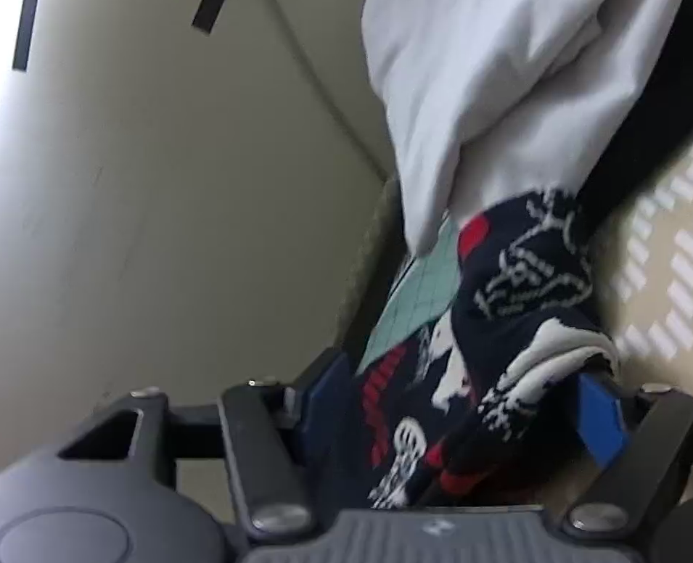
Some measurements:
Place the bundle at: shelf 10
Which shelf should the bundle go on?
Shelf 10
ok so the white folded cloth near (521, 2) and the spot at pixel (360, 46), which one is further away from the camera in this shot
spot at pixel (360, 46)
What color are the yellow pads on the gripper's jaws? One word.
Blue
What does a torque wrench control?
How tightly a fastener is turned
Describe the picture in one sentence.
A gray and black gripper is around a dark patterned knit fabric, with plain white cloth above it and a pale surface to the left.
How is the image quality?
Dim and somewhat blurry
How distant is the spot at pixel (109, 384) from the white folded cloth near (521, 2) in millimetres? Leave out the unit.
512
